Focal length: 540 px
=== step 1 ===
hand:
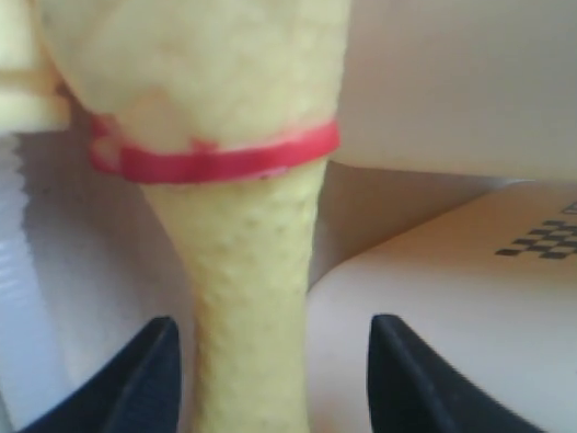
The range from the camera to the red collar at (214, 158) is 0.088 metres.
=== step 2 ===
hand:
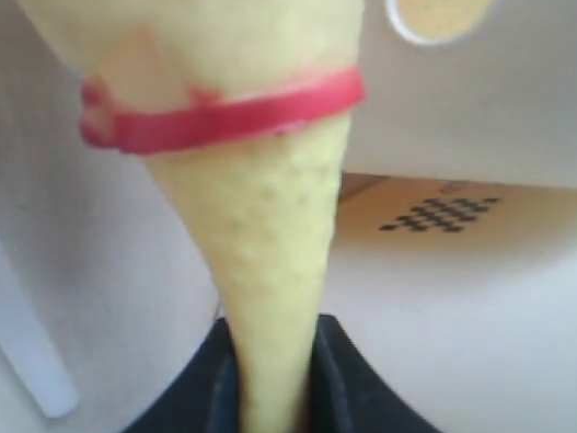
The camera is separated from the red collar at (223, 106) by 0.073 metres.
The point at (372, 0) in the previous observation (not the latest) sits 0.128 metres from the camera.
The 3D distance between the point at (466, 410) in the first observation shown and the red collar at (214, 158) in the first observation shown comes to 0.054 metres.
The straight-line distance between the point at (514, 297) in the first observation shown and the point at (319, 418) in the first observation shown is 0.065 metres.
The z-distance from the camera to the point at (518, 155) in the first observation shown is 0.128 metres.
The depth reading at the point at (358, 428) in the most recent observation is 0.074 metres.
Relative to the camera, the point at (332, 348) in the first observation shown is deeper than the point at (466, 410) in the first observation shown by 0.079 metres.
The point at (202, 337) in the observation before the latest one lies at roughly 0.116 metres from the camera.
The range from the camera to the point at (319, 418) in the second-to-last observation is 0.160 metres.
